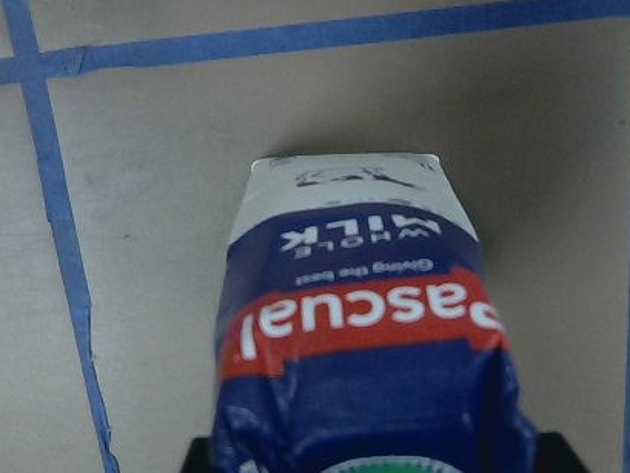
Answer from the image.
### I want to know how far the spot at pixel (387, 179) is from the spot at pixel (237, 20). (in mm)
approx. 101 millimetres

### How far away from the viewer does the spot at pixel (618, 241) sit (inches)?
approx. 11.7 inches

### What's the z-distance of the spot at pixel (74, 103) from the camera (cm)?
approx. 28.1 centimetres

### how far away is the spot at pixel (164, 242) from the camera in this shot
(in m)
approx. 0.300 metres

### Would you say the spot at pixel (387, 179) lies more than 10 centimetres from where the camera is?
yep

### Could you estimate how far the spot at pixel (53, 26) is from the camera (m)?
approx. 0.272 metres

